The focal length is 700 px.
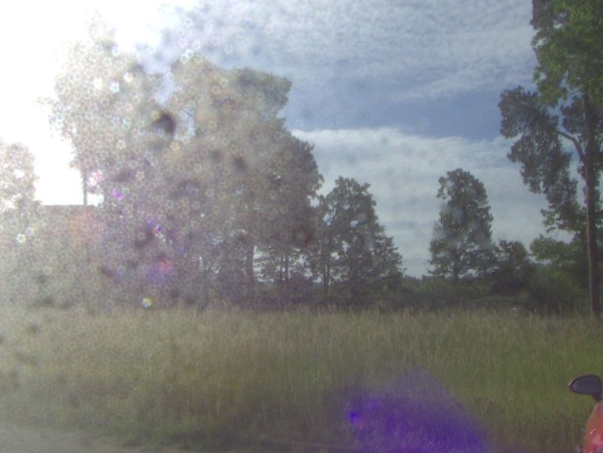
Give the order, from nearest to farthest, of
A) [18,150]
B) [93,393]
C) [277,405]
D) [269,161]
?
[277,405] → [93,393] → [269,161] → [18,150]

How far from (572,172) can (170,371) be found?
40693mm

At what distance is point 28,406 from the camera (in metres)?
8.97

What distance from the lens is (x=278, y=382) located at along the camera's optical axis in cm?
821

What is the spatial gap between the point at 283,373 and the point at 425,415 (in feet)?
6.42

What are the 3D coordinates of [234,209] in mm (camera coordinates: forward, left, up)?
(58575, 5701, 1331)

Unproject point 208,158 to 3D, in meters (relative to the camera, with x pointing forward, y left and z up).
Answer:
(53.46, 7.17, 4.95)

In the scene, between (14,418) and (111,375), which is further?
(111,375)

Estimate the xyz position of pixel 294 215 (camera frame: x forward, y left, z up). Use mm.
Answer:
(51993, 611, 711)

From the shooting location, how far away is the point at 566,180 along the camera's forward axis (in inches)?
1786

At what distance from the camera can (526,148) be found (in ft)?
153

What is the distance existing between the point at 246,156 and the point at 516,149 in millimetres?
18193

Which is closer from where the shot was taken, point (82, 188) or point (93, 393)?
point (93, 393)

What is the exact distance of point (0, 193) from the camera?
66.2 m

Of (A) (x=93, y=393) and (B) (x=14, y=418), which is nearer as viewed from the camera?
(B) (x=14, y=418)

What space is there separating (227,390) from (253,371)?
0.39 m

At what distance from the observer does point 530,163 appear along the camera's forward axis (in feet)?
151

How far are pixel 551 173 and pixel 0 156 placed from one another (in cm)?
5060

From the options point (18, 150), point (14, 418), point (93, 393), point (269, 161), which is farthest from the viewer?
point (18, 150)

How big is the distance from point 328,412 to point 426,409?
3.57 feet

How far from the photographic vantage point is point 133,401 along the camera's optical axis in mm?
8463

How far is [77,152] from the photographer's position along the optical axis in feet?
171

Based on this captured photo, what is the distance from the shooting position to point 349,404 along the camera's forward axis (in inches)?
301
